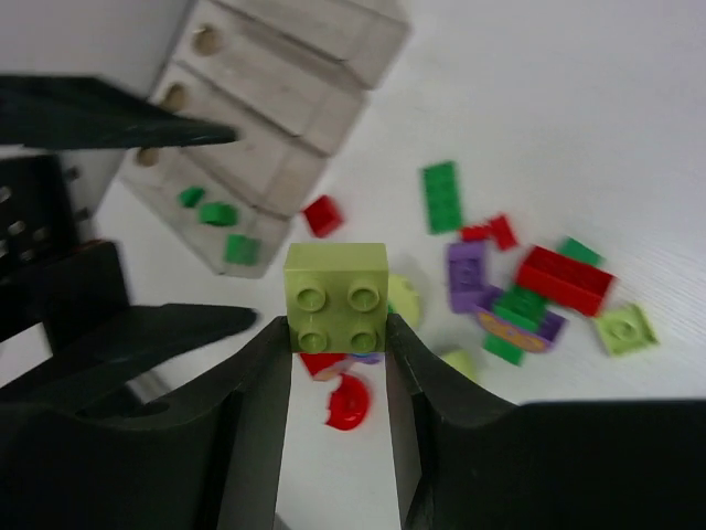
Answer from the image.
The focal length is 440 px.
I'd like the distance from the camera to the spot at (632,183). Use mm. 331 mm.
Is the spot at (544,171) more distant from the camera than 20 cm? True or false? True.
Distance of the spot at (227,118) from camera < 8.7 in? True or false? False.
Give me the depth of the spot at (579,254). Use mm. 328 mm.
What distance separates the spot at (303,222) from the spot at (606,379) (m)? 0.313 m.
